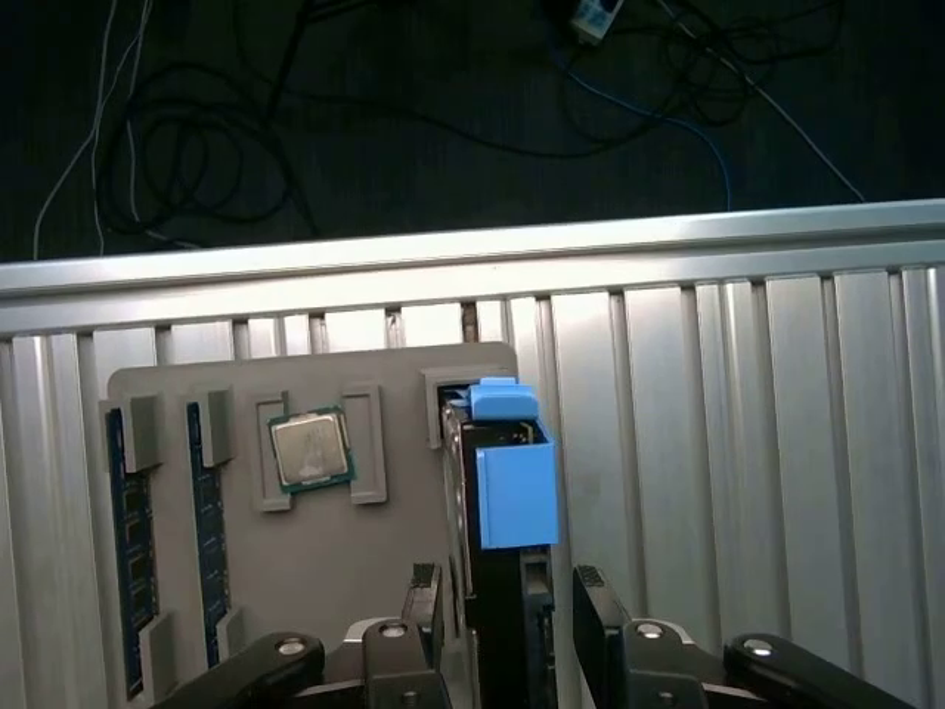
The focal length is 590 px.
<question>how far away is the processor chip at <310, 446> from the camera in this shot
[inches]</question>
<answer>Roughly 11.2 inches.</answer>
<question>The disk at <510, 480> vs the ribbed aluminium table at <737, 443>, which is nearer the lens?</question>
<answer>The disk.</answer>
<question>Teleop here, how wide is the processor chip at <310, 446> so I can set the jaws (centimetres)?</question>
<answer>Roughly 3.7 centimetres.</answer>
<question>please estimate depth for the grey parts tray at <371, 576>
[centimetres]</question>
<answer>Roughly 29.9 centimetres.</answer>
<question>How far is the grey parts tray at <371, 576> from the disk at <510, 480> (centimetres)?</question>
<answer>Roughly 18.0 centimetres.</answer>
